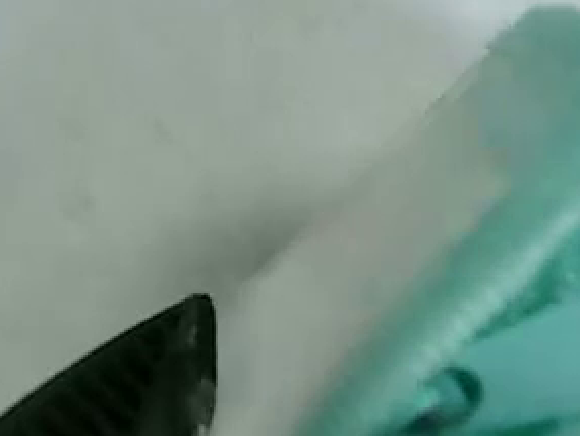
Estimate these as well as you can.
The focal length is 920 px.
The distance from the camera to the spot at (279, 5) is 31.3 cm.
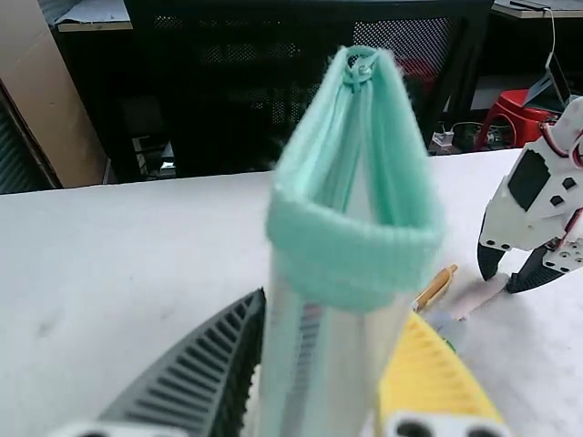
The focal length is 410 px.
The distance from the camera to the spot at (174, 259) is 37.0 cm.
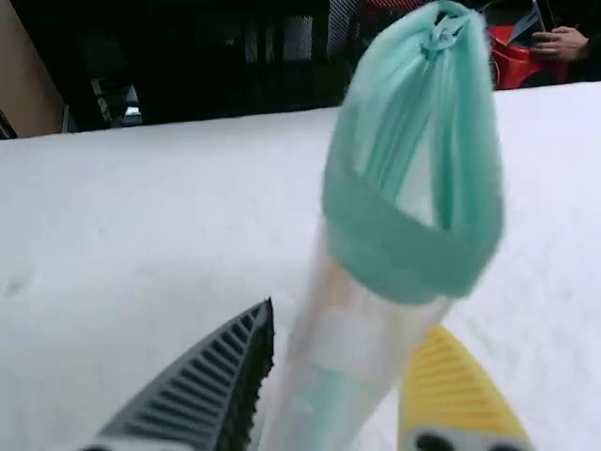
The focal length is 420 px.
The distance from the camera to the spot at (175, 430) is 8.0 cm.
